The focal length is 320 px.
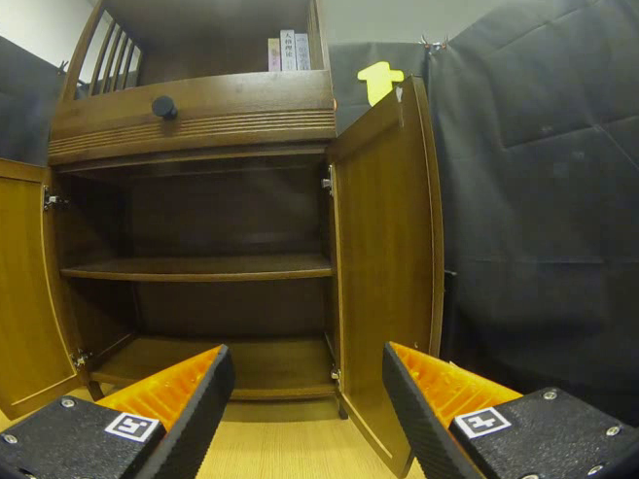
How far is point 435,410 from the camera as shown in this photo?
0.292 feet

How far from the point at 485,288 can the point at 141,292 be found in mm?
1035

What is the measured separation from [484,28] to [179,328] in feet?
4.989

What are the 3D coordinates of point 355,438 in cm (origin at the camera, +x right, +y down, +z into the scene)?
(7.6, 45.6, 50.1)

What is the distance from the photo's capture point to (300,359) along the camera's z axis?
0.699 meters

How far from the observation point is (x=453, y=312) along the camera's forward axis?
1017 mm

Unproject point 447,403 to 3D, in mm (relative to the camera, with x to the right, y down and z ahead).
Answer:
(47, 69, 92)

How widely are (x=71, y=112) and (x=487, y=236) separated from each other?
45.14 inches

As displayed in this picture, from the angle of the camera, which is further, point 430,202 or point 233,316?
point 233,316

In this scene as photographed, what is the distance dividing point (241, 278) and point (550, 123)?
2.780ft

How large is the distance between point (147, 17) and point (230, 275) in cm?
81.8

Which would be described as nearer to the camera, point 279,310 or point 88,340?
point 88,340

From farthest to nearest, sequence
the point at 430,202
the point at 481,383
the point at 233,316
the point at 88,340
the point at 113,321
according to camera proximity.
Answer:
the point at 233,316 → the point at 113,321 → the point at 88,340 → the point at 430,202 → the point at 481,383

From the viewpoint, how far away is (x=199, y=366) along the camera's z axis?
0.416 feet

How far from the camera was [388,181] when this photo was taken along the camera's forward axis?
300 millimetres

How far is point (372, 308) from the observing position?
14.73 inches

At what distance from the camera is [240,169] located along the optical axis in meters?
0.709

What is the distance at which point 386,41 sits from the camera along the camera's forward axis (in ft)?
3.916

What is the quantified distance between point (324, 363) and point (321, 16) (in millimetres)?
876

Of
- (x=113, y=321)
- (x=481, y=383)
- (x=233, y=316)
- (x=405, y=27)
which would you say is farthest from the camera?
(x=405, y=27)

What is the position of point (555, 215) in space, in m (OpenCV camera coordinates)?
(0.602, -0.050, 0.624)

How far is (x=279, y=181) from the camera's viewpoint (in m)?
0.774

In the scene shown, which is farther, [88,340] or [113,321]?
[113,321]
